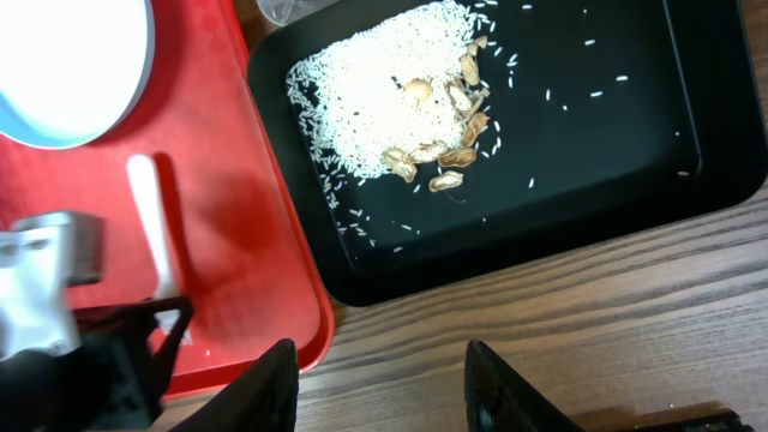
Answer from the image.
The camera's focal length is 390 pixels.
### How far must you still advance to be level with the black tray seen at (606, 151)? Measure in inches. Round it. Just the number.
7

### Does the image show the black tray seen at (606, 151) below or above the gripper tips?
above

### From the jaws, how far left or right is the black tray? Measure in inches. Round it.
6 right

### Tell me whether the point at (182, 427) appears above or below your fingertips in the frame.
below

